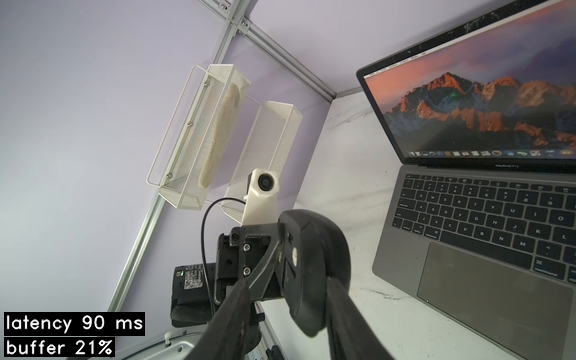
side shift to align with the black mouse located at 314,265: right: 1.5 cm
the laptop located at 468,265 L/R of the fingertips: right
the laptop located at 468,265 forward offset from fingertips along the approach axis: 14.3 cm
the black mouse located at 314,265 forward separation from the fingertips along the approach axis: 1.2 cm
